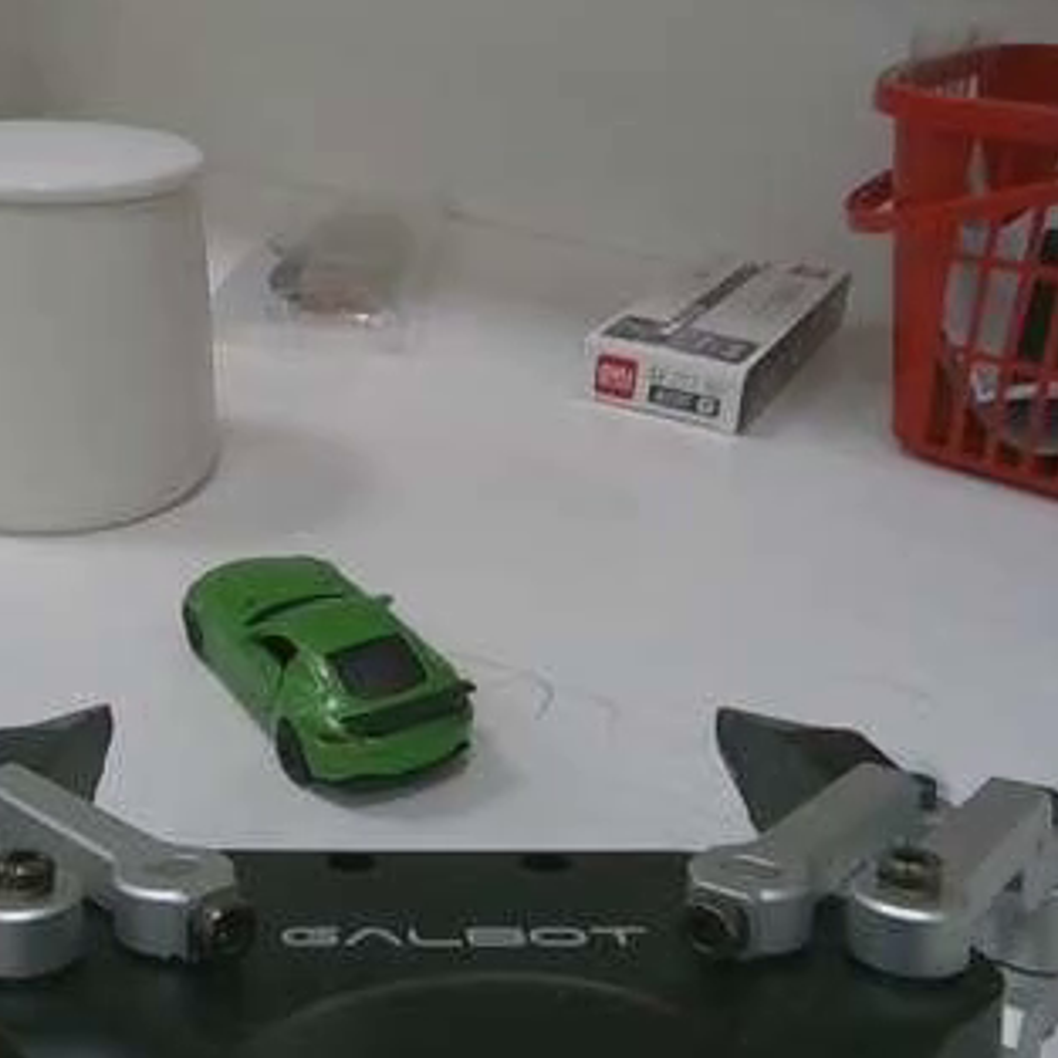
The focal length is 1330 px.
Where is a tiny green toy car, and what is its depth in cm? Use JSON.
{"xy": [356, 701], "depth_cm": 25.6}
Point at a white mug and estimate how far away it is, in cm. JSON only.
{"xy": [49, 278], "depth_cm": 33.3}
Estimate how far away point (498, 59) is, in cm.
64.7
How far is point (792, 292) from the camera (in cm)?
51.2
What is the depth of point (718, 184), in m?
0.600
